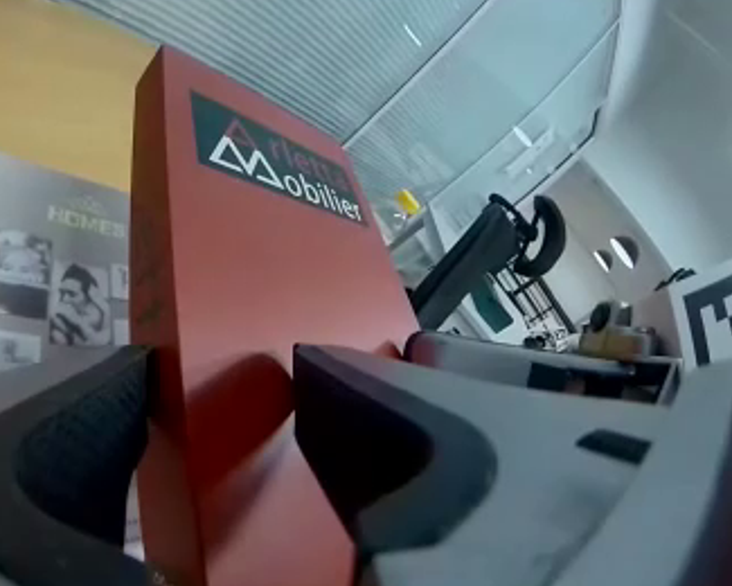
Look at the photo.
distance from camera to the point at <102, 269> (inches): 7.5
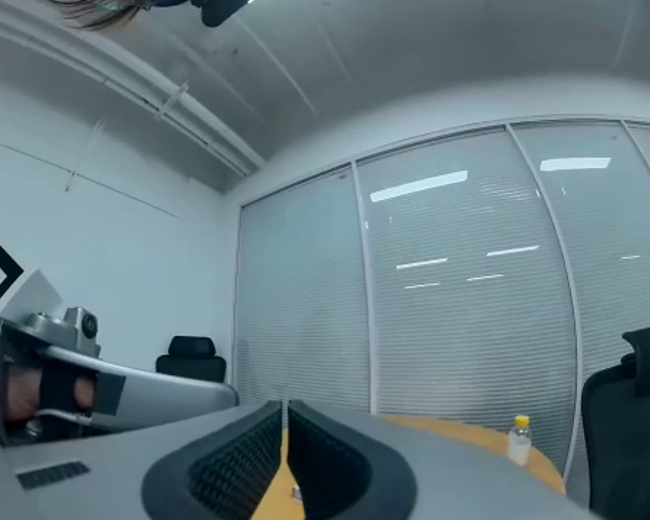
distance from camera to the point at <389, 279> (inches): 49.4
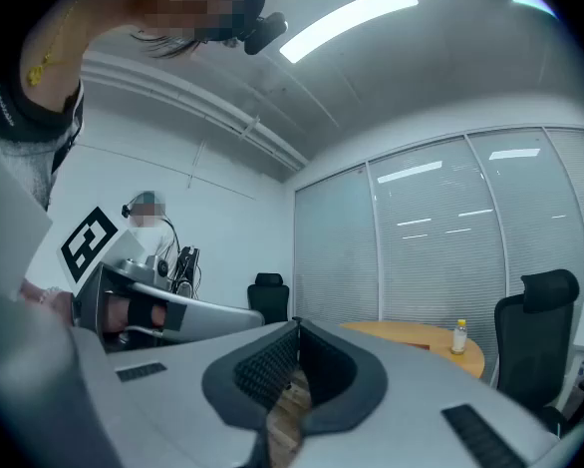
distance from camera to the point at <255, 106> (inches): 66.8
